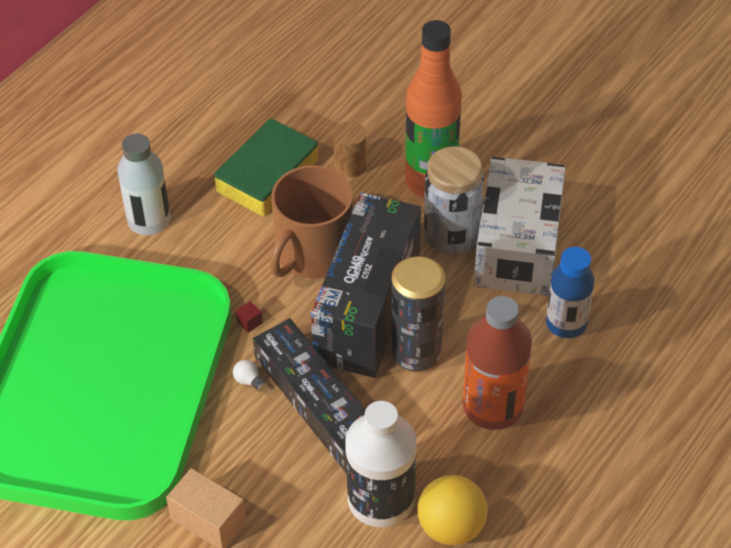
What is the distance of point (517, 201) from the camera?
1.734m

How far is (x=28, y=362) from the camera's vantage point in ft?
5.539

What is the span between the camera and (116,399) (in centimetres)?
165.8

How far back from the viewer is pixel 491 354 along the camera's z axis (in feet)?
5.065

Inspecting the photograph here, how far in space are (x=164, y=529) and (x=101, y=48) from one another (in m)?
0.689

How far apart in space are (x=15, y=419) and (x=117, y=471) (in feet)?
0.417

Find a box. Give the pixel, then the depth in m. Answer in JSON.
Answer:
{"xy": [364, 284], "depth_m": 1.640}

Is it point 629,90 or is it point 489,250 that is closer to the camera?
point 489,250

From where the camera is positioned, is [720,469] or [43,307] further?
[43,307]

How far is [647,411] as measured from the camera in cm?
164.7

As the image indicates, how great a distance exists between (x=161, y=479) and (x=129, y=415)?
86mm

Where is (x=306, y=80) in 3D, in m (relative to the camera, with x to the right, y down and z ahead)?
(-0.071, -0.235, 1.951)

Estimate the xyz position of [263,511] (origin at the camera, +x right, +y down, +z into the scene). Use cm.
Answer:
(-10.1, 23.4, 157.8)

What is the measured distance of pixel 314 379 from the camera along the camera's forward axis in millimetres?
1631

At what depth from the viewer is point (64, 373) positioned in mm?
1679

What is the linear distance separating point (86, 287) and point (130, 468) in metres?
0.241

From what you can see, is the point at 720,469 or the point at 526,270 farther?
the point at 526,270

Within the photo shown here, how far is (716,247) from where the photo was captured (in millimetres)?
1782
